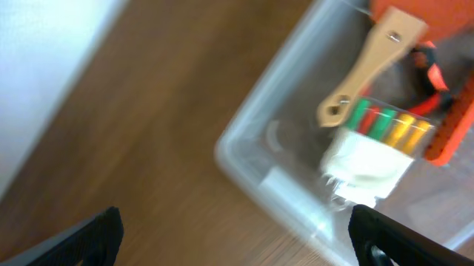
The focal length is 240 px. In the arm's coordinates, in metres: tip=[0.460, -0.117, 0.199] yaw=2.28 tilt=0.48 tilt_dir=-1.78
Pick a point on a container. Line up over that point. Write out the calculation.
Container: pixel (274, 142)
Going straight down, the gripper lands at: (288, 149)
Offset right in the image: about -0.017 m
Offset up in the image: about 0.008 m
Image right, in the arm's axes = (cos(yaw), sin(yaw)) = (cos(2.28), sin(2.28)) = (-0.651, 0.759)
Image up, in the arm's axes = (-sin(yaw), cos(yaw)) = (-0.759, -0.651)
Move = offset right * image right + offset up * image up = -0.017 * (-0.651, 0.759) + 0.008 * (-0.759, -0.651) = (0.005, -0.018) m
Target = tip + move = (0.460, -0.117) + (0.005, -0.018) = (0.465, -0.135) m
Distance to move = sqrt(0.005^2 + (-0.018)^2) = 0.019 m
Lined up before the move (within 0.02 m)? 0.019 < 0.02, so yes
